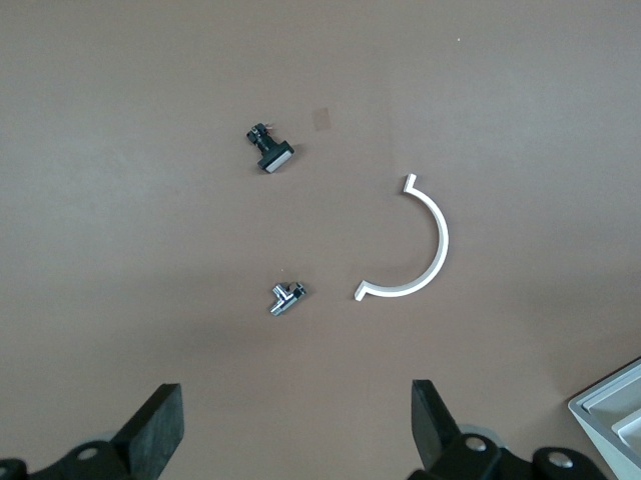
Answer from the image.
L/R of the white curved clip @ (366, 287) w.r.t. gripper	Right
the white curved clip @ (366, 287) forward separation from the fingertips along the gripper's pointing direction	38.6 cm
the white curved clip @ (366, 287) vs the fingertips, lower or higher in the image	Higher
